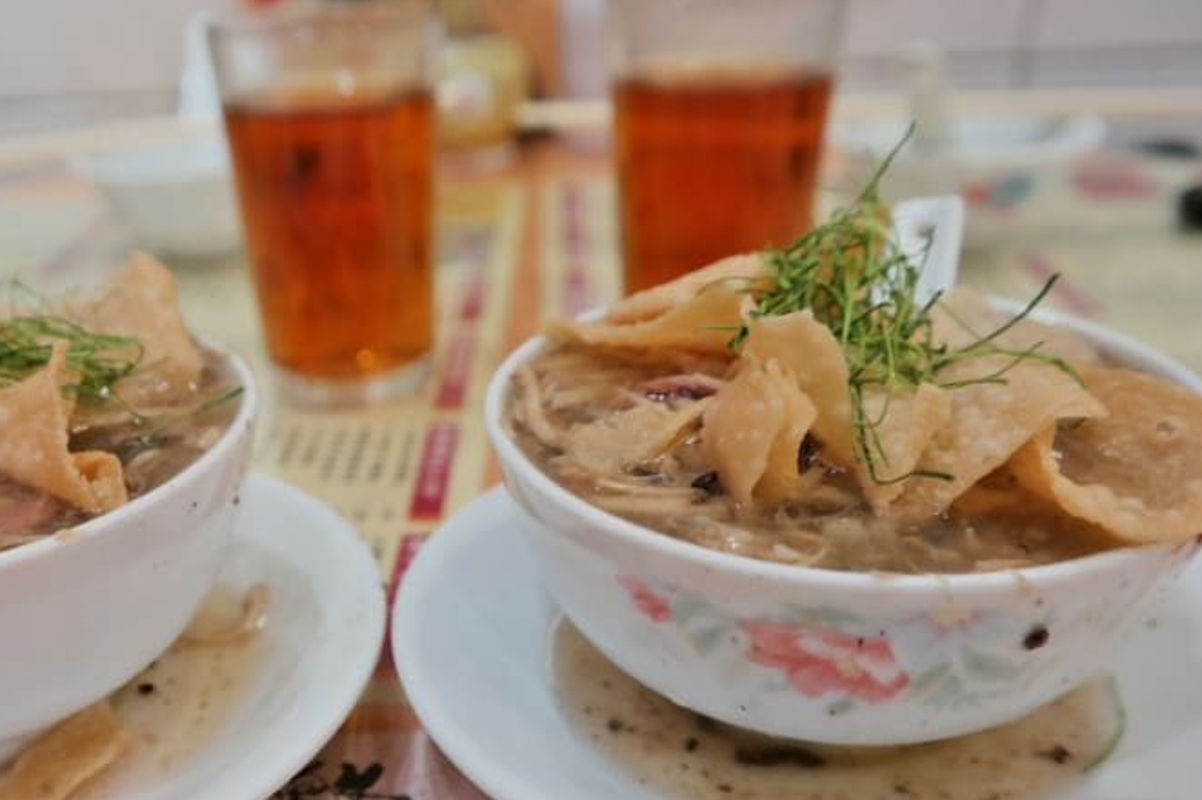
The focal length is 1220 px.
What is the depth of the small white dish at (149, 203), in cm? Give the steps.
Edges: (73, 163), (228, 163)
Physical size ≈ 6.4 cm
Apparent size = 228 - 73 = 155 px
Depth = focal length × physical size / apparent size = 1220 × 6.4 / 155 = 50.4 cm
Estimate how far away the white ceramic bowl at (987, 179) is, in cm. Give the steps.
Edges: (830, 139), (1105, 139)
Physical size ≈ 10.7 cm
Apparent size = 1105 - 830 = 275 px
Depth = focal length × physical size / apparent size = 1220 × 10.7 / 275 = 47.5 cm
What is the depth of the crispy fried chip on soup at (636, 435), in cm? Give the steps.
Edges: (565, 450), (709, 401)
Physical size ≈ 2.6 cm
Apparent size = √((709 - 565)² + (450 - 401)²) = 152 px
Depth = focal length × physical size / apparent size = 1220 × 2.6 / 152 = 20.9 cm
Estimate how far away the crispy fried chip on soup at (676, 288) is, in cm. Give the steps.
Edges: (606, 318), (766, 260)
Physical size ≈ 3.3 cm
Apparent size = √((766 - 606)² + (318 - 260)²) = 170 px
Depth = focal length × physical size / apparent size = 1220 × 3.3 / 170 = 23.7 cm
